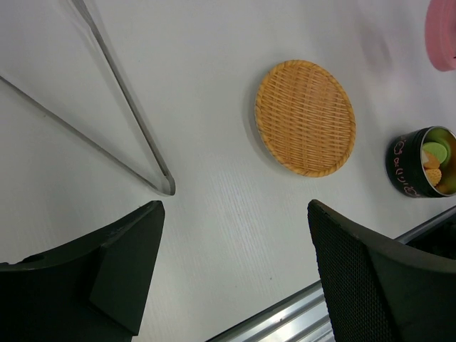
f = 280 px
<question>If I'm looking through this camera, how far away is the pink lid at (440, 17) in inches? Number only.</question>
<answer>15.1</answer>
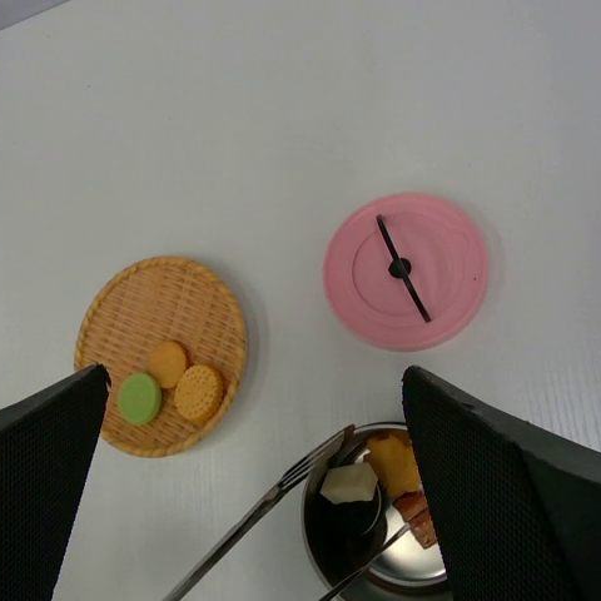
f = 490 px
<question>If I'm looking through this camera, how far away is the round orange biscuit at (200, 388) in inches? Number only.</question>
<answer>15.9</answer>
